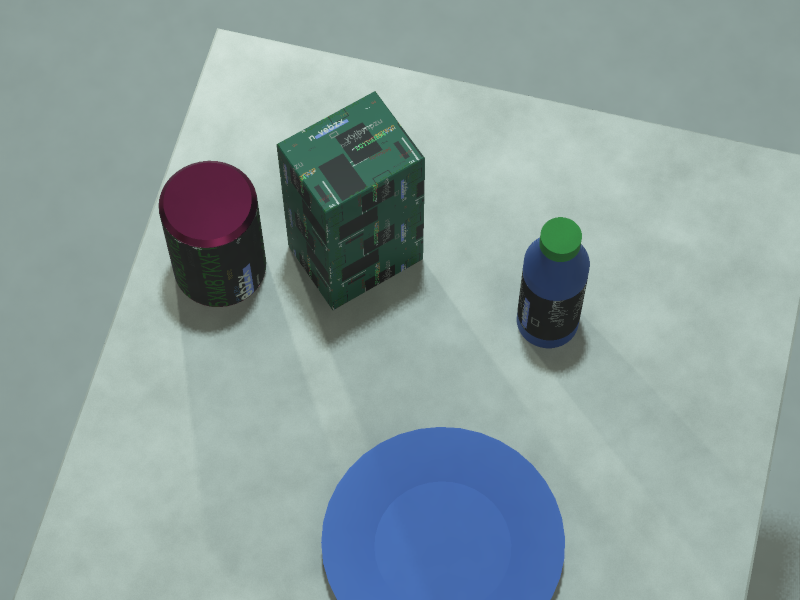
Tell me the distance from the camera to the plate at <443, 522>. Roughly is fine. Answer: About 141 centimeters from the camera.
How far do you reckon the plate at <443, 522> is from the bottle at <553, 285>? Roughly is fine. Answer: About 20 centimeters.
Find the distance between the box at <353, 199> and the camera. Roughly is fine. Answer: Its depth is about 136 centimeters.
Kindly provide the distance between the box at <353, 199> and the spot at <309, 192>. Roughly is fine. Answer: Around 3 centimeters, point to point.
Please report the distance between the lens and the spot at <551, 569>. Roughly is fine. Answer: Looks like 138 centimeters.
